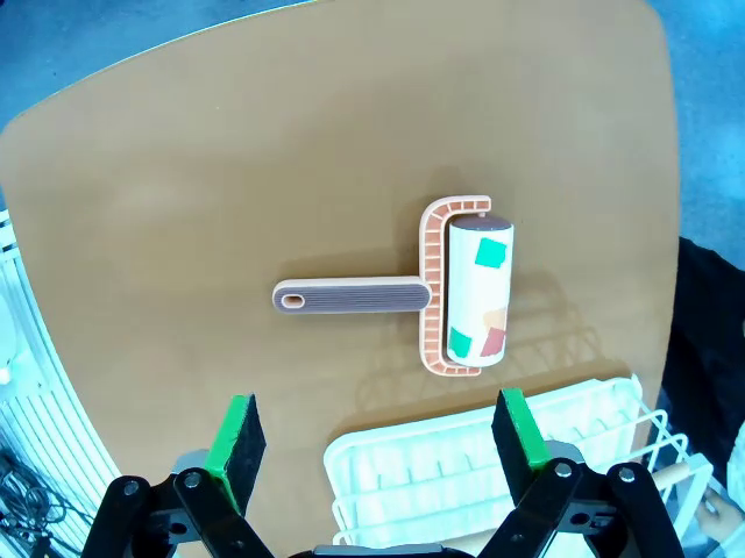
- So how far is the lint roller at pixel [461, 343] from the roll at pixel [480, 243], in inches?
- Estimated: 2.9 inches.
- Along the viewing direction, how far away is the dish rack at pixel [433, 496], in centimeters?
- Approximately 38.6 centimeters.
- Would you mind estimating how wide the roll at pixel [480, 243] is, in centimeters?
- 4.3 centimeters
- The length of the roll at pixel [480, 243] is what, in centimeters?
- around 10.8 centimeters
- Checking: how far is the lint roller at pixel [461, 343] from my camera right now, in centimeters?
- Somewhere near 29.2 centimeters.
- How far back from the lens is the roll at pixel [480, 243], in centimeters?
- Roughly 26.0 centimeters.
